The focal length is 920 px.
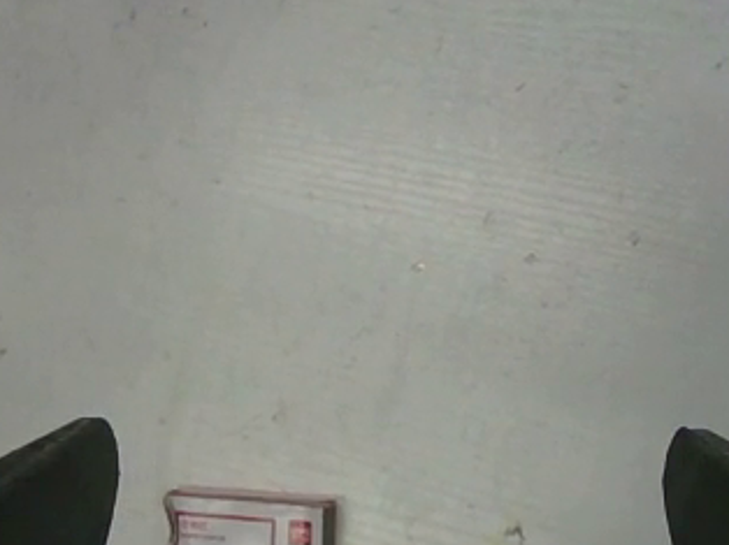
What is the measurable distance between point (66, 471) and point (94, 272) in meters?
0.27

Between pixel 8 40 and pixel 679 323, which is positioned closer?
pixel 679 323

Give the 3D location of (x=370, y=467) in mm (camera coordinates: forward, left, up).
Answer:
(346, -2, -75)

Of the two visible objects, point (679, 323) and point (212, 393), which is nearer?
point (679, 323)

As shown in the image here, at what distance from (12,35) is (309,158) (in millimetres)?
149

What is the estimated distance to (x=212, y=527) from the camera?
1.156 ft

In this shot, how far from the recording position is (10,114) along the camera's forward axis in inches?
15.91

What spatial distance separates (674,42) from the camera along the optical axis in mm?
328

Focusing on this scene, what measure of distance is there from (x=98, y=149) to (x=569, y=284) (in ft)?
0.67

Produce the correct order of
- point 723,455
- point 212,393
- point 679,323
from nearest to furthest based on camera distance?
point 723,455
point 679,323
point 212,393

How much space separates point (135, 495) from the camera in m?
0.37

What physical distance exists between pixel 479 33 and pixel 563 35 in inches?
1.23

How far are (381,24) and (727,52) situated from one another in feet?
0.42

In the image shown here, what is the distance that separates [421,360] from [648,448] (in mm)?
89

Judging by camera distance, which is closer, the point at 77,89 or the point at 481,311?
the point at 481,311

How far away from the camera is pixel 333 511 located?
34.6 cm

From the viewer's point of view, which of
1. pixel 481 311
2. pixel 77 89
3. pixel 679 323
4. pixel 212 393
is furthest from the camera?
pixel 77 89

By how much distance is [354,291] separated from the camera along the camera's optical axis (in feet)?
1.16

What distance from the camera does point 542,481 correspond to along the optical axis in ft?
1.07

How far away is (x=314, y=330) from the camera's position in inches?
14.05

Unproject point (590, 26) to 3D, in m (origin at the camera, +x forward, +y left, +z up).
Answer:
(0.337, -0.083, 0.090)

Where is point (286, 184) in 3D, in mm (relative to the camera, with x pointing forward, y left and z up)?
(366, 30, 34)

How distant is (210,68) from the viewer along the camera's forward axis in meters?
0.38
